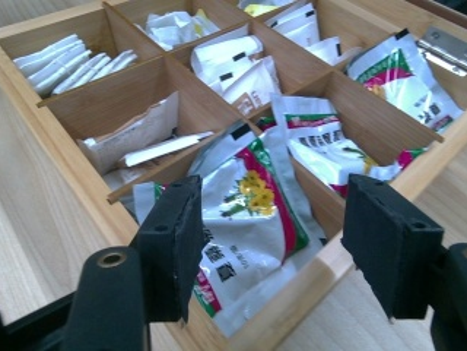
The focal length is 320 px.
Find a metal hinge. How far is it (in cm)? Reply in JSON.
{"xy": [447, 50], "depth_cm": 20.6}
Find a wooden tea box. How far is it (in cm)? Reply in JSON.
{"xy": [83, 113], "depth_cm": 16.9}
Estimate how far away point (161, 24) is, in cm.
22.7
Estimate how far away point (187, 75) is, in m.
0.173
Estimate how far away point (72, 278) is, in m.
0.178
